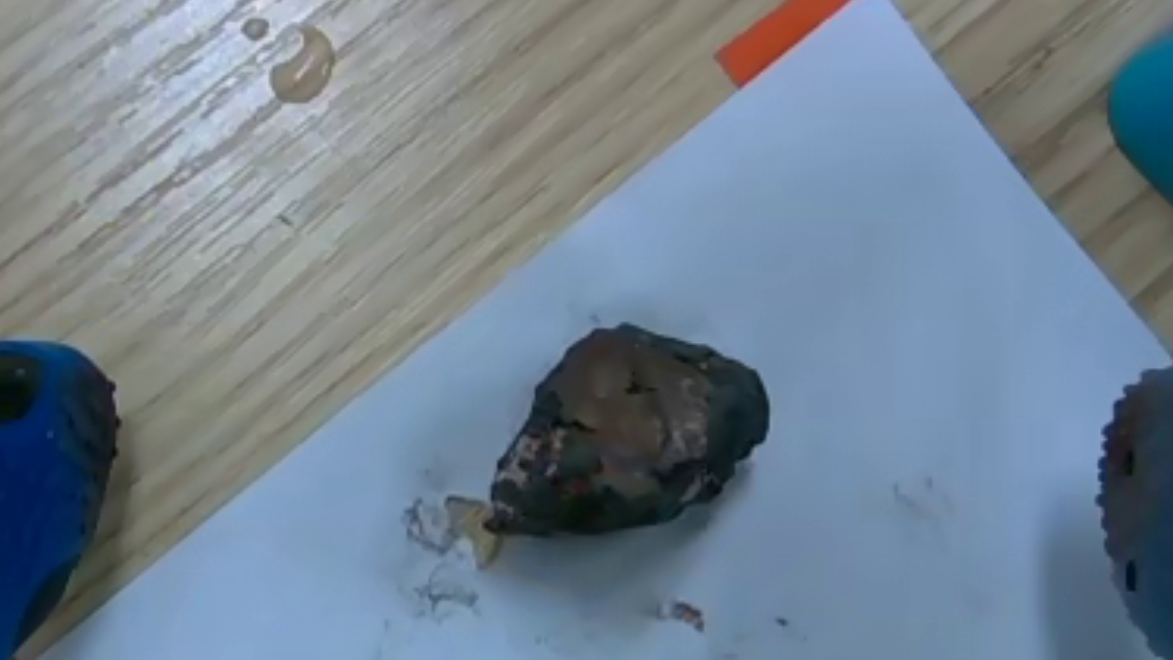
1. In this image, is the dark mineral seen at (639, 430) narrower than 3.8 centimetres?
Yes.
